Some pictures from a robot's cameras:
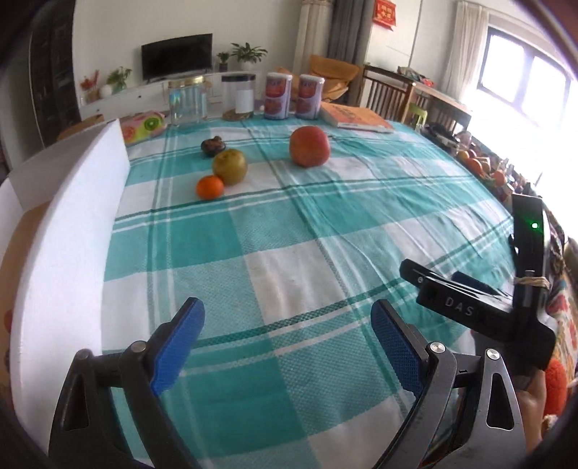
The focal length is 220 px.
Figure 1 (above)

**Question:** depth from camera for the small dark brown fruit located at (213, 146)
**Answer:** Maybe 33.7 centimetres.

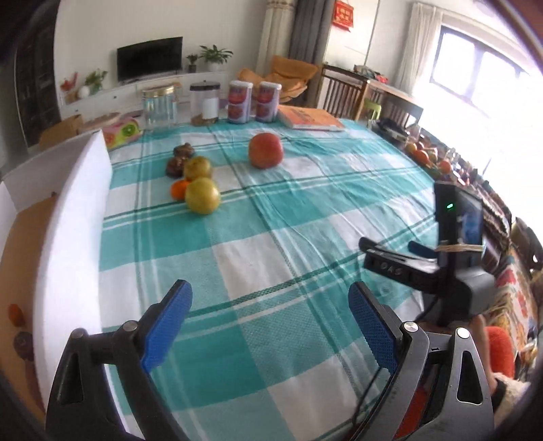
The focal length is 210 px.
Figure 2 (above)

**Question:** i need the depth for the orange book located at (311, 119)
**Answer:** That's 58.8 centimetres.

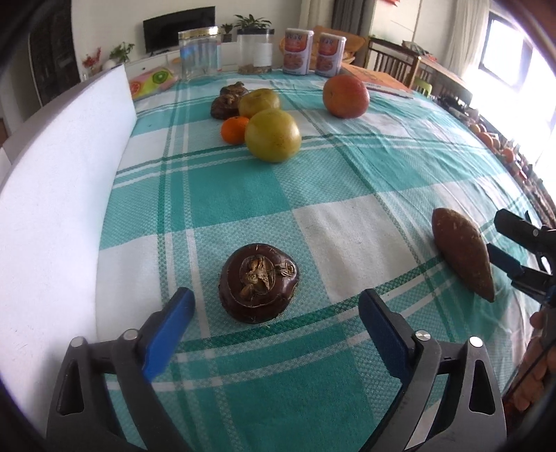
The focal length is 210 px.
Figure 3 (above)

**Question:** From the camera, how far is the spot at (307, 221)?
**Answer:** The spot at (307, 221) sits about 15.7 centimetres away.

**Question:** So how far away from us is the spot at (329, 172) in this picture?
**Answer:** It's about 19.4 centimetres away.

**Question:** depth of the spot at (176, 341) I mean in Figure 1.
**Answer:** 7.8 centimetres or so.

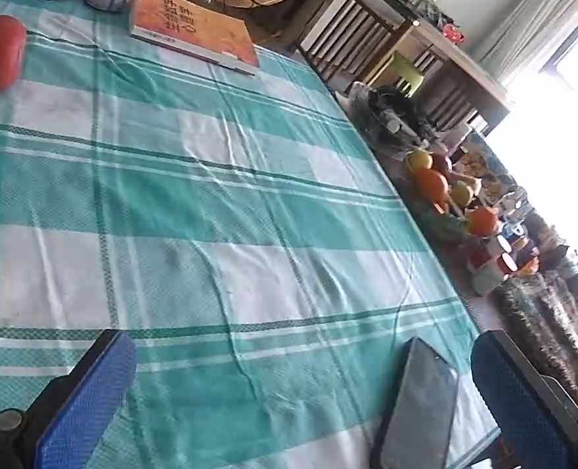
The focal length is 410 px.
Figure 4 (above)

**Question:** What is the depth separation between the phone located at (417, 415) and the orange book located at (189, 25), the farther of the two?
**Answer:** It's 20.4 centimetres farther away.

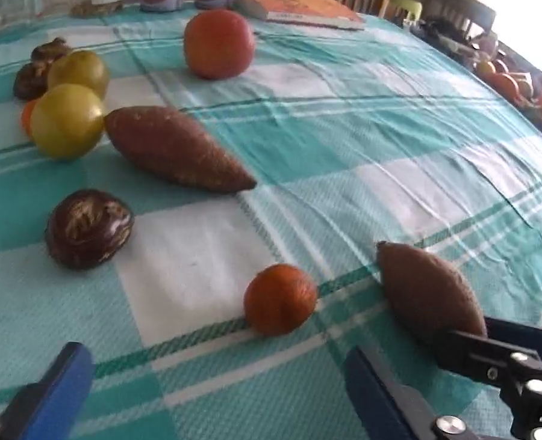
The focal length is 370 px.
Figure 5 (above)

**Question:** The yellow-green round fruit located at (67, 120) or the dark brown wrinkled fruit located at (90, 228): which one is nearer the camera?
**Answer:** The dark brown wrinkled fruit.

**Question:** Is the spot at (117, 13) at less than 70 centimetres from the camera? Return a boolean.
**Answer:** True

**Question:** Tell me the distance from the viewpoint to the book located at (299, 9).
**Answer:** Roughly 52.6 centimetres.

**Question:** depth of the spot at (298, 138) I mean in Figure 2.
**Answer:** Depth: 51.3 centimetres.

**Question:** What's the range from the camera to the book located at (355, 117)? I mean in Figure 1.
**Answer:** 53.5 centimetres from the camera.

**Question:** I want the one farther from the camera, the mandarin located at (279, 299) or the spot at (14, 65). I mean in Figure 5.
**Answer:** The spot at (14, 65) sits farther back.

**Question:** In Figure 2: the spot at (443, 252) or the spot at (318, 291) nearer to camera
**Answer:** The closer one is the spot at (443, 252).

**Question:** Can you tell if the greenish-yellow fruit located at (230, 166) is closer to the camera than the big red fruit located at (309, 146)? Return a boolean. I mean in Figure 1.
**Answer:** True

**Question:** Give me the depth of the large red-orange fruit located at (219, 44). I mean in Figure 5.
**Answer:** About 29.4 centimetres.

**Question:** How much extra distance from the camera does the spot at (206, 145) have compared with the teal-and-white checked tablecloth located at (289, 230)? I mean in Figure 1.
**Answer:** Depth difference is 8.5 centimetres.

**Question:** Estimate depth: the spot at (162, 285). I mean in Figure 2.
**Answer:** Roughly 20.8 centimetres from the viewpoint.

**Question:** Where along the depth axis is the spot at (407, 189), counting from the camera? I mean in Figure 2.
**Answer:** The spot at (407, 189) sits about 44.4 centimetres away.

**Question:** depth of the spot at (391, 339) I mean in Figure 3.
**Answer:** The spot at (391, 339) sits about 7.0 centimetres away.

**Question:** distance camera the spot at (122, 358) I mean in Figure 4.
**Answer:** The camera is 10.4 centimetres from the spot at (122, 358).

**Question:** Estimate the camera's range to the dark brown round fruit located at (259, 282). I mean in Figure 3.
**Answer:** Looks like 10.3 centimetres.

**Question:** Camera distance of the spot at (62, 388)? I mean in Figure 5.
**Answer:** The spot at (62, 388) sits about 8.1 centimetres away.

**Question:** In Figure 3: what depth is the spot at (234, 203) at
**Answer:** The depth is 16.2 centimetres.

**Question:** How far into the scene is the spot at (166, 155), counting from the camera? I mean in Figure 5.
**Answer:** It's about 20.1 centimetres away.

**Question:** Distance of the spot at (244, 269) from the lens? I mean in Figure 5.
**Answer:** 18.7 centimetres or so.

